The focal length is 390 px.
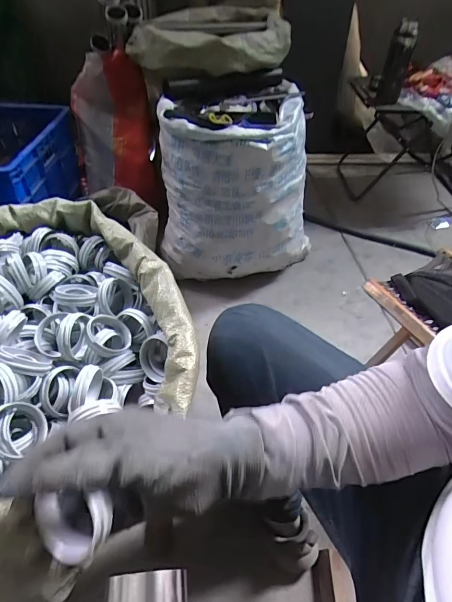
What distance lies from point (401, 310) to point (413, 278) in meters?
0.09

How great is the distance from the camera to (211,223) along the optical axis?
1047mm

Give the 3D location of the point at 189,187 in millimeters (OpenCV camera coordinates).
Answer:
(-96, -297, 1006)

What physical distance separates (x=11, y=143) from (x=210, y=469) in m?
1.55

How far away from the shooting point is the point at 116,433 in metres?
0.28

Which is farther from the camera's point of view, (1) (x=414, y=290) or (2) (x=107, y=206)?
(2) (x=107, y=206)

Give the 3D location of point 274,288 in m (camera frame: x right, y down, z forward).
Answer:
(0.153, -0.041, 1.222)

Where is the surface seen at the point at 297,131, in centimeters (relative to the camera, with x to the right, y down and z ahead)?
(17.5, -41.5, 94.3)

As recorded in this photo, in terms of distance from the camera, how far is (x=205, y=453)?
278 millimetres

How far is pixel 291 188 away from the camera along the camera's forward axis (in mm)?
1041

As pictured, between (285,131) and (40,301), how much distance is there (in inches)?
26.92

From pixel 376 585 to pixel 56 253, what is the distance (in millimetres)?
555

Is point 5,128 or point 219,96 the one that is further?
point 5,128

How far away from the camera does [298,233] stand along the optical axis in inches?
46.23

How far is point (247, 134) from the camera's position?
2.963ft

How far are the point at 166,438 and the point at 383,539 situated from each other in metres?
0.29

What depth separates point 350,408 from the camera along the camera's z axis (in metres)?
0.35

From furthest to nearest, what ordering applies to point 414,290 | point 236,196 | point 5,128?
1. point 5,128
2. point 236,196
3. point 414,290

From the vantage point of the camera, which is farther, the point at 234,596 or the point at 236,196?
the point at 236,196

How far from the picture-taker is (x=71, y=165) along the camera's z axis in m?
1.34

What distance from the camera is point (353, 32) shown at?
3.816ft

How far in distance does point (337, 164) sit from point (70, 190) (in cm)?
117.0

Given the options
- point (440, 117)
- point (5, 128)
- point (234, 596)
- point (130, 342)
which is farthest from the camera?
point (5, 128)
